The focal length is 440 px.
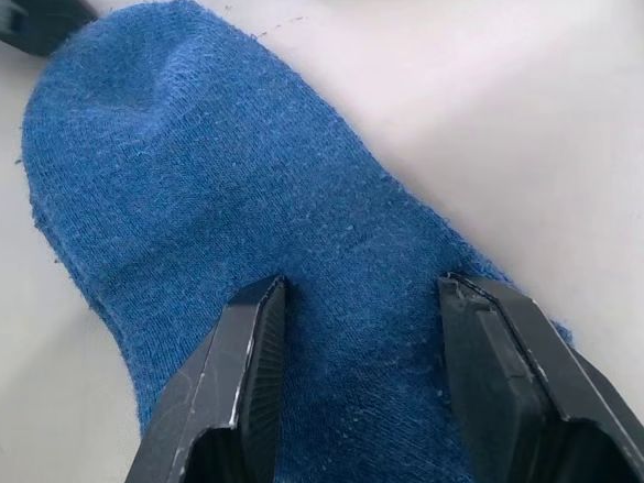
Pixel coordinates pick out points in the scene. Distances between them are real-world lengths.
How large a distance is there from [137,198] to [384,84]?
0.076 m

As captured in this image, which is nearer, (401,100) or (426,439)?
(426,439)

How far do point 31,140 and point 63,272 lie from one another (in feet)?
0.114

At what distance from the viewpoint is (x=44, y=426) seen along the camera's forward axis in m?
0.099

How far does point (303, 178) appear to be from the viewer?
10.3cm

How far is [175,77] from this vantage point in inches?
4.45

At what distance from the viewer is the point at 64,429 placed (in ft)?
0.323

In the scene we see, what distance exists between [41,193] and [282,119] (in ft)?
0.201

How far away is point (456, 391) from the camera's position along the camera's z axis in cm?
7.8

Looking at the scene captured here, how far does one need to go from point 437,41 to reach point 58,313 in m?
0.132

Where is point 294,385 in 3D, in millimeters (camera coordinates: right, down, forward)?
(-6, 30, 89)

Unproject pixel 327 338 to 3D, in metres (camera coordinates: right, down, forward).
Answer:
(0.001, 0.020, 0.091)

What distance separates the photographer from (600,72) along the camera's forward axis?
12.4 cm

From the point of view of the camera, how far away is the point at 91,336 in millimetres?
106

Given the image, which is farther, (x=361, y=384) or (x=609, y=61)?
(x=609, y=61)

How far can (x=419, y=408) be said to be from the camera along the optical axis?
3.42 inches

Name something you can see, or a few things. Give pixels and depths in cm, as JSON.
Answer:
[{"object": "blue fabric", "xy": [197, 168], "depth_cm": 10.6}]
